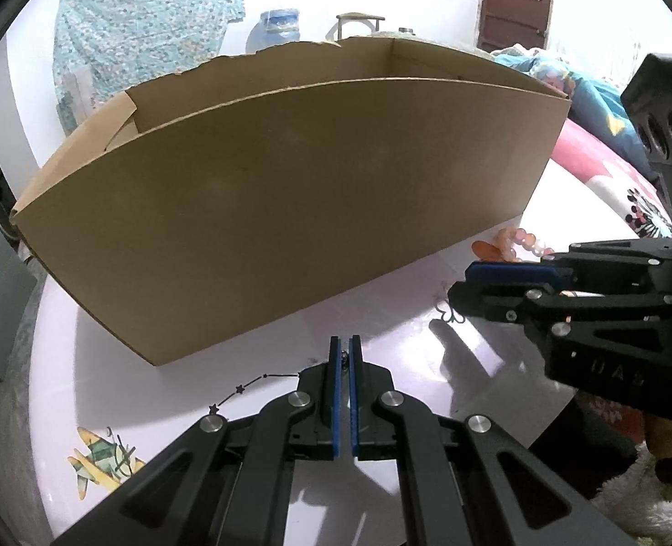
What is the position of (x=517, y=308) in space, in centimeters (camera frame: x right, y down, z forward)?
(7.4, 1.4, 9.7)

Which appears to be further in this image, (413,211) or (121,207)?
(413,211)

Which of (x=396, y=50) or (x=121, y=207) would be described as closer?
(x=121, y=207)

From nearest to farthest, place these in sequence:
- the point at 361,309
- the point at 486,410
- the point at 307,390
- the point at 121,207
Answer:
1. the point at 121,207
2. the point at 307,390
3. the point at 486,410
4. the point at 361,309

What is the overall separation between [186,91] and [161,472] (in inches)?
11.17

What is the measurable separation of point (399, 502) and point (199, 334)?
0.404ft

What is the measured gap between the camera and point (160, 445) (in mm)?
101

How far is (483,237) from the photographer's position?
7.28 inches

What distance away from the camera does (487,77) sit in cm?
16.8

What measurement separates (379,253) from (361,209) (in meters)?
0.039

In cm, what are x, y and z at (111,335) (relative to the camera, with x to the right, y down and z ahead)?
(-15.0, 4.0, 13.8)

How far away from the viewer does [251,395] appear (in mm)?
123

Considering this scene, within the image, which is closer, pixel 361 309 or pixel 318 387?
pixel 318 387

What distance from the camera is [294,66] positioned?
0.742 feet

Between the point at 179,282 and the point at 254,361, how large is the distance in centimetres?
5.9

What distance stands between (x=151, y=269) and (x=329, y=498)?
117 millimetres

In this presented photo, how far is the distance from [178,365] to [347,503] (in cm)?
11.1

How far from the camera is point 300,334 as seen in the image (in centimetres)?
14.3

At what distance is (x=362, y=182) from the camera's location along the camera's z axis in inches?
3.95

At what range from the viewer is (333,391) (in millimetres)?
84

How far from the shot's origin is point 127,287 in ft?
0.274

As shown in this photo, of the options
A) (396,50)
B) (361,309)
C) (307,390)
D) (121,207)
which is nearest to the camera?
(121,207)

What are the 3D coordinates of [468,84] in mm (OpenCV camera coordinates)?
(49, -72, 79)
